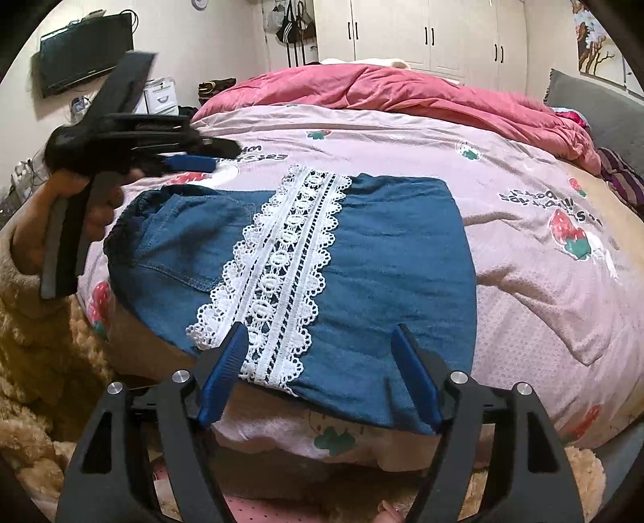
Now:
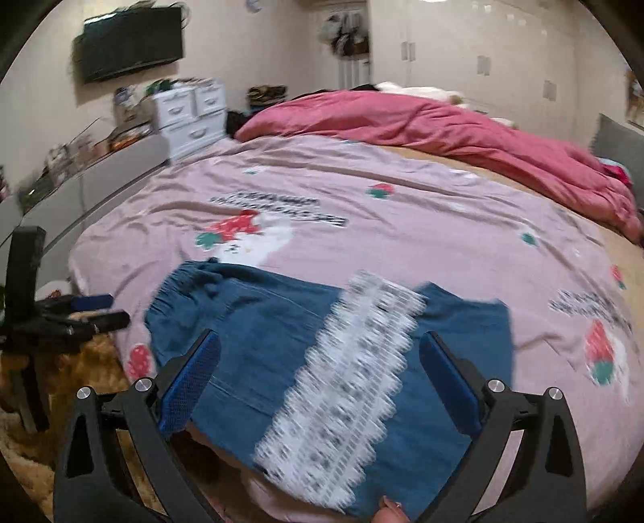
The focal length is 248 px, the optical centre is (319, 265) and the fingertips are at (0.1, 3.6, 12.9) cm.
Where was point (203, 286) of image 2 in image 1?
[154, 204]
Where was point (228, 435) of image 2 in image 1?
[167, 320]
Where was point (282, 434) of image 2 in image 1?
[217, 301]
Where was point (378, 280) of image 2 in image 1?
[306, 168]
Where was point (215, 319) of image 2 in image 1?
[161, 221]
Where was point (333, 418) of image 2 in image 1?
[267, 272]
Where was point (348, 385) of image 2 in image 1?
[281, 242]
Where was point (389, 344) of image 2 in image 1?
[319, 209]
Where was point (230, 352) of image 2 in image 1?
[173, 244]
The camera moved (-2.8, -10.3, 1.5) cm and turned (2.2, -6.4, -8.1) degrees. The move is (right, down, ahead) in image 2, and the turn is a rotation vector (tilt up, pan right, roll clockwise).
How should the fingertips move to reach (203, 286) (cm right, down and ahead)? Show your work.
Match in image 1: (154, 204)
Lens distortion: too large to triangulate
Estimated depth ≈ 22.8 cm
Right of the camera ≈ -11.7 cm
Down from the camera ≈ 2.2 cm
Offset = (right, down, depth) − fingertips = (-11.7, 2.2, 22.8) − (0.1, 3.6, 12.9) = (-11.8, -1.4, 9.9) cm
Between the fingers? no
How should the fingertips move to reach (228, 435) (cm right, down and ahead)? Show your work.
Match in image 1: (167, 320)
Lens distortion: too large to triangulate
Estimated depth ≈ 15.2 cm
Right of the camera ≈ -7.2 cm
Down from the camera ≈ 13.5 cm
Offset = (right, down, depth) − fingertips = (-7.2, 13.5, 15.2) − (0.1, 3.6, 12.9) = (-7.3, 9.9, 2.3) cm
Between the fingers? no
